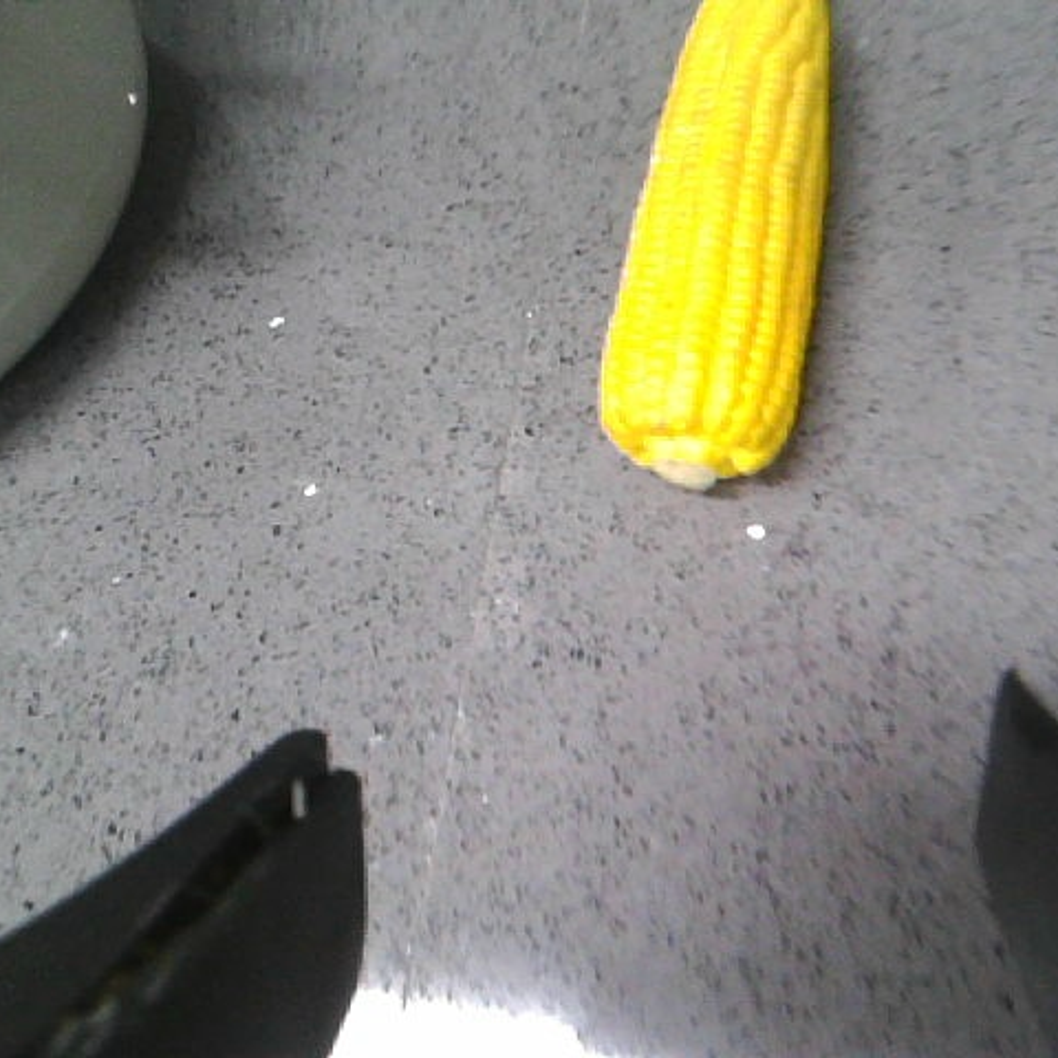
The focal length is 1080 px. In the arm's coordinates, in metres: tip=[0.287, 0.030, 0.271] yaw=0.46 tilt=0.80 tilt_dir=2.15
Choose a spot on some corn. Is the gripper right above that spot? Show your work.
Corn: pixel (728, 243)
Spot straight below the gripper: (752, 918)
Error right in the picture ~ 0.006 m, ignoring height (the point only appears left of the landing spot because of the viewpoint)
Error up in the picture ~ 0.154 m
Picture right, in the arm's axes = (cos(yaw), sin(yaw)) = (cos(0.46), sin(0.46)) = (0.896, 0.444)
Picture up, in the arm's axes = (-sin(yaw), cos(yaw)) = (-0.444, 0.896)
Move = error right * picture right + error up * picture up = 0.006 * (0.896, 0.444) + 0.154 * (-0.444, 0.896) = (-0.063, 0.141) m
Goal = tip + move = (0.287, 0.030) + (-0.063, 0.141) = (0.224, 0.171) m
Length of the move = sqrt((-0.063)**2 + 0.141**2) = 0.154 m
Lined up (within 0.02 m)? 0.154 >= 0.02, so no
